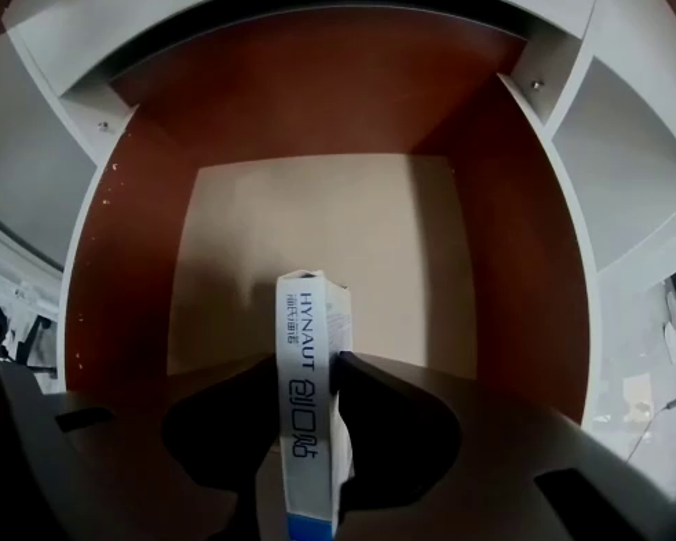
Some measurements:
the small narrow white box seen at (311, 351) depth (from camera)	89 millimeters
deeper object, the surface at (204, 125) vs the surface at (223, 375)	the surface at (204, 125)
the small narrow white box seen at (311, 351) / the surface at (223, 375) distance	37 millimeters
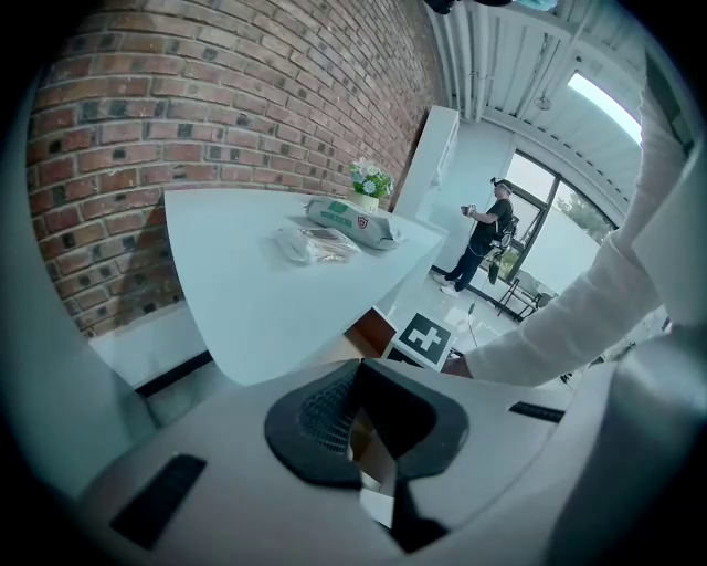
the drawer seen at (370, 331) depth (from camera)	437 millimeters
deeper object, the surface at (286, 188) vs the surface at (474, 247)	the surface at (474, 247)
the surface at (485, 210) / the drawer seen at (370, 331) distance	2945 millimeters
